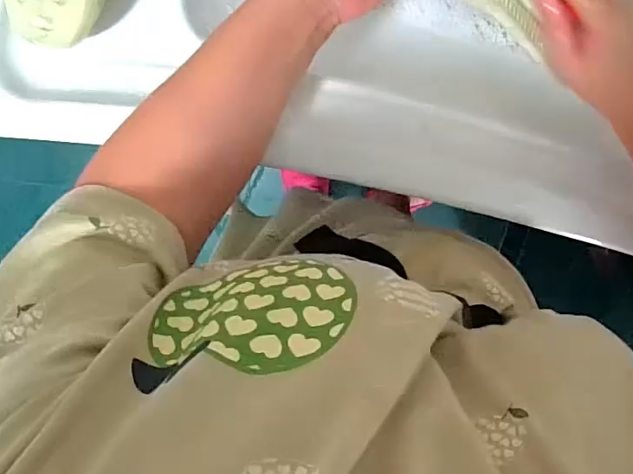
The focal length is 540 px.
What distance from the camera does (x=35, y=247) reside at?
24.1 centimetres

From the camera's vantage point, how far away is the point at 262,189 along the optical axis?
1.318 m

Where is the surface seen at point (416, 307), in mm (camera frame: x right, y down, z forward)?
(41, 29, 214)

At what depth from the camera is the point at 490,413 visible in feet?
0.665

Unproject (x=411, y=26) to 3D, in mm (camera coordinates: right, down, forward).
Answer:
(77, -187, 437)

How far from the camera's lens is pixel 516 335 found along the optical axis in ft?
0.808

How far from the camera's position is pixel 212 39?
0.996 ft

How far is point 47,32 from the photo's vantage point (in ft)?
1.052

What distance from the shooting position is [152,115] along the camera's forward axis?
29.0 centimetres

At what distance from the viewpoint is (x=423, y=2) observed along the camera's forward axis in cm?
43.6

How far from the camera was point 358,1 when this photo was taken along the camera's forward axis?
31.9 centimetres

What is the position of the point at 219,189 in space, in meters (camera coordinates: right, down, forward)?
(-0.057, -0.028, 0.311)
